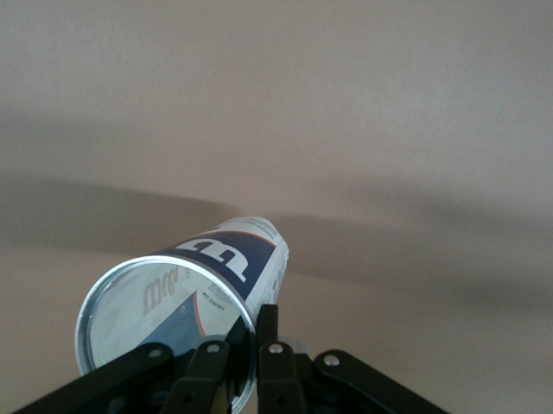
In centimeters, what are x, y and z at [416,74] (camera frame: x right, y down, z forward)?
(15.3, -15.3, 37.2)

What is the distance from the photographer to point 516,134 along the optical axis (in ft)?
1.32

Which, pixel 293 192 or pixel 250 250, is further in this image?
pixel 293 192

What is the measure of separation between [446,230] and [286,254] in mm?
262

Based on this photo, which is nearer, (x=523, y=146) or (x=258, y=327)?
(x=258, y=327)

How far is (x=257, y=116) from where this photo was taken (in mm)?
367

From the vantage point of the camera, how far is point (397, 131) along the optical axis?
38.7 centimetres

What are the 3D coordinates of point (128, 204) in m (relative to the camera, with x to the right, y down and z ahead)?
(-0.172, -0.007, 0.380)

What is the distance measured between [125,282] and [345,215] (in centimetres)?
29.4

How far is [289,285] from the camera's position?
1.396 feet

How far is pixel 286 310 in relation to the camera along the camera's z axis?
0.43 m

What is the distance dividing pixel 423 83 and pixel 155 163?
31.4 cm

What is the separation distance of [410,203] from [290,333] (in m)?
0.23

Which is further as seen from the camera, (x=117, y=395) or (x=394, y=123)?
(x=394, y=123)

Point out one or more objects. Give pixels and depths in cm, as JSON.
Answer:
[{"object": "tennis can", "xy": [186, 297], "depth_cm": 19.5}]

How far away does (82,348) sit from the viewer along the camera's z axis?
145 millimetres

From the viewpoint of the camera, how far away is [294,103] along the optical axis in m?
0.37

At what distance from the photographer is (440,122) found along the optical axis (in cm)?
38.9
